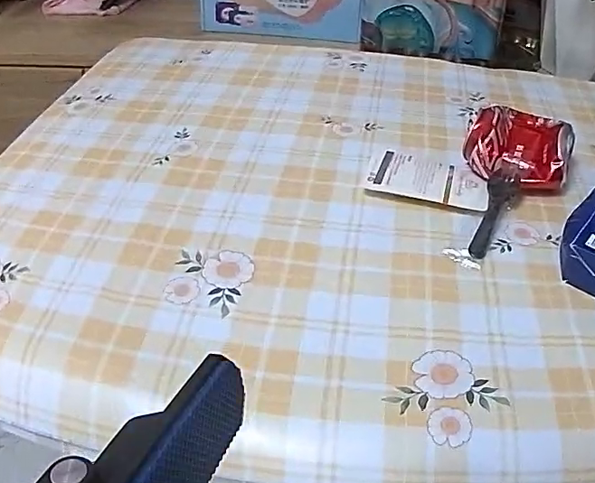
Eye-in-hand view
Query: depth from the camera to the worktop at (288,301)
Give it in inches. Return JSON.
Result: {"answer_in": 15.6}
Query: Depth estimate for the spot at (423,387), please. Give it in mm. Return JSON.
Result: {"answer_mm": 334}
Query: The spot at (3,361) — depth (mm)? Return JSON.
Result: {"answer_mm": 355}
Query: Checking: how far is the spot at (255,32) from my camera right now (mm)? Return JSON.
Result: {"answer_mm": 870}
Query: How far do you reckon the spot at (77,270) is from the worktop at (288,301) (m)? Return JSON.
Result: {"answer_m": 0.173}
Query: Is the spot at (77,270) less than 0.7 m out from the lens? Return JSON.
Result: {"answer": true}
